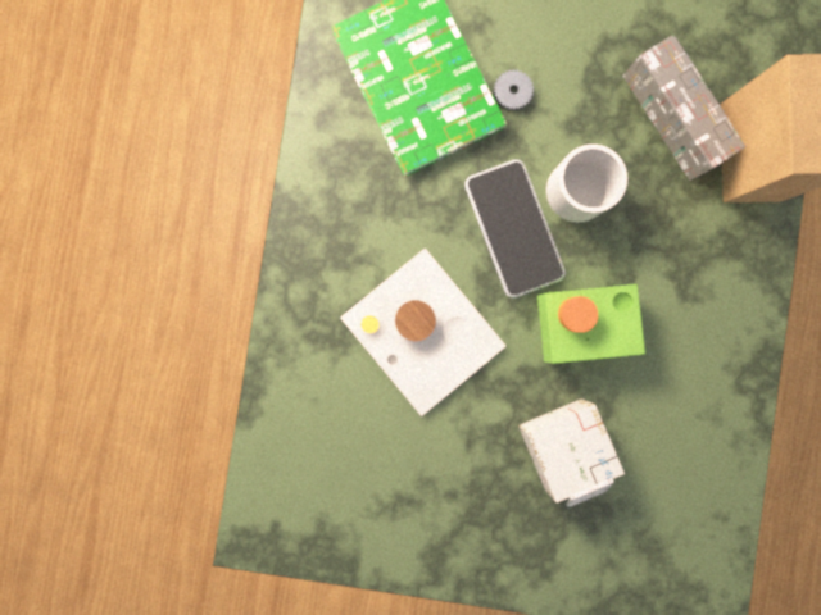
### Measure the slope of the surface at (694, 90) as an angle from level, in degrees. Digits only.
0

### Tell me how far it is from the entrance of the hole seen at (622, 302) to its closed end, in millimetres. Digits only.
8

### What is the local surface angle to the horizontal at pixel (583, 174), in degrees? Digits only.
0

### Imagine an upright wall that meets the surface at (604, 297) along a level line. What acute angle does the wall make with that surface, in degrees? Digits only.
90

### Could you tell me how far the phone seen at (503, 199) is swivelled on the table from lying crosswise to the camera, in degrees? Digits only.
69

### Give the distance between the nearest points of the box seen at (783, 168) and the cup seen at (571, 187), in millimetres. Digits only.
138

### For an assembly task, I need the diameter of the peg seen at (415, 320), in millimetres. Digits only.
48

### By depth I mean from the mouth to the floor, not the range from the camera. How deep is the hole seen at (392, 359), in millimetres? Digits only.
8

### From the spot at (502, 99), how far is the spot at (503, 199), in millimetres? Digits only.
119

